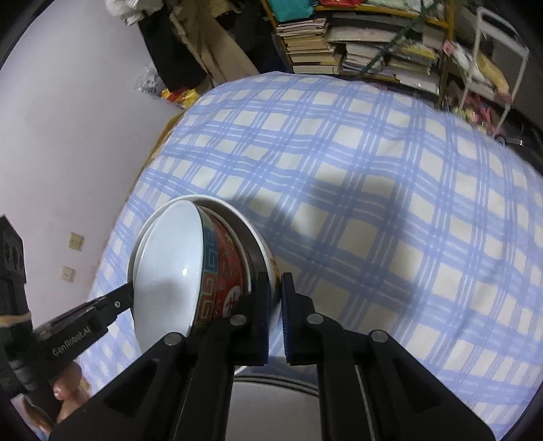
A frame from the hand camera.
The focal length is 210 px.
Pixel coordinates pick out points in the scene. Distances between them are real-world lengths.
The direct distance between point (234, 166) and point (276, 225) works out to 0.097 m.
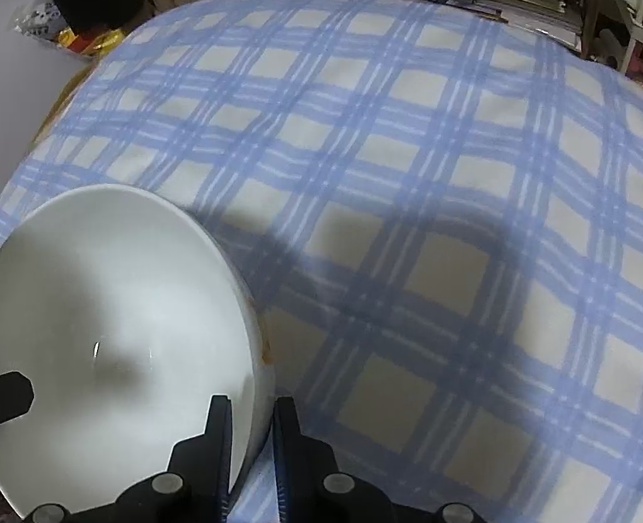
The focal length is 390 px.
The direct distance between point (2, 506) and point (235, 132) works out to 0.255 m.
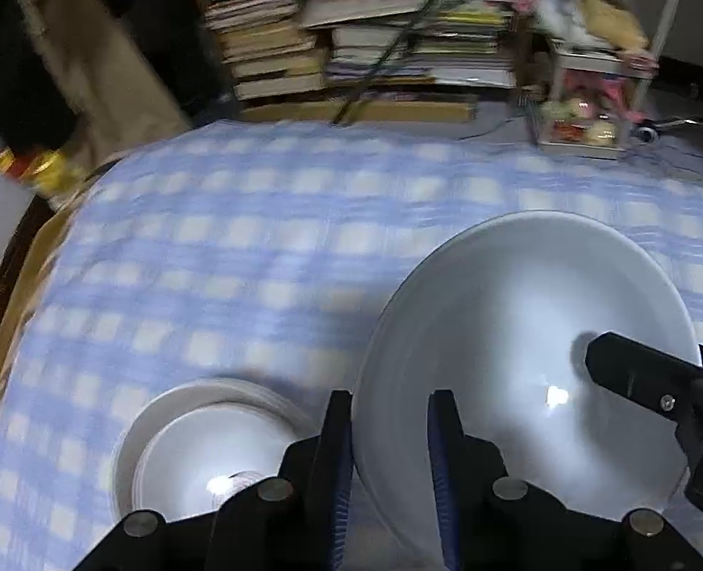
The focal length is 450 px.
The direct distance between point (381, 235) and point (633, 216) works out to 0.221 m.
